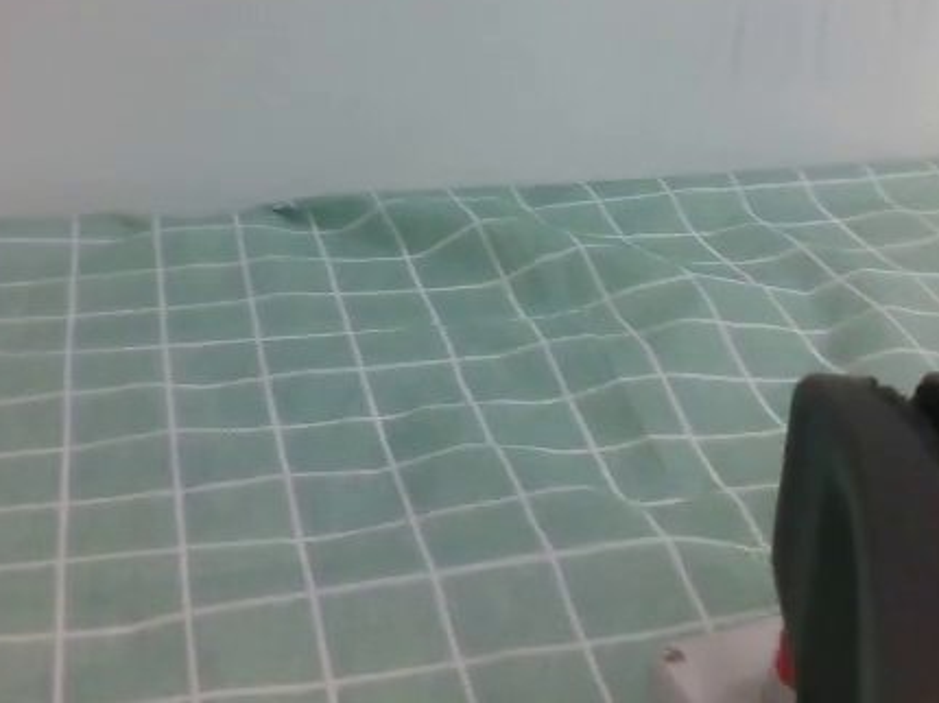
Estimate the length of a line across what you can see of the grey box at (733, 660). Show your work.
True size ≈ 3.3 cm
Opposite edges: (662, 660), (776, 660)
Size in pixels = 776 - 662 = 114 px
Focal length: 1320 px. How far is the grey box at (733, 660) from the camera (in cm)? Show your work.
Distance from the camera = focal length * true size / size in pixels = 1320 * 3.3 / 114 = 38.2 cm
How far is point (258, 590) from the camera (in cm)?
51.7
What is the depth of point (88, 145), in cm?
78.7
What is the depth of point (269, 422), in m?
0.617
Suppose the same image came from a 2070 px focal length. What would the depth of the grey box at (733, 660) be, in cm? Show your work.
Distance from the camera = focal length * true size / size in pixels = 2070 * 3.3 / 114 = 59.9 cm
